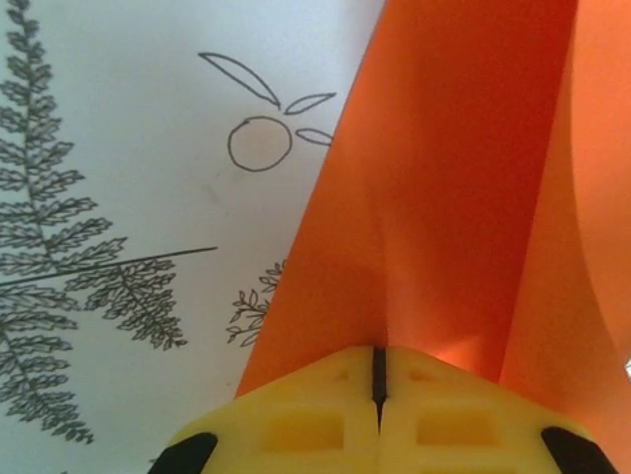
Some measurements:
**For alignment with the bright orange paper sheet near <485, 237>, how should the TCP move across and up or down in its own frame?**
Go 18 millimeters right and 24 millimeters up.

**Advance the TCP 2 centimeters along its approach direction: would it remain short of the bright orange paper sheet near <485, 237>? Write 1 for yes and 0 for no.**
0

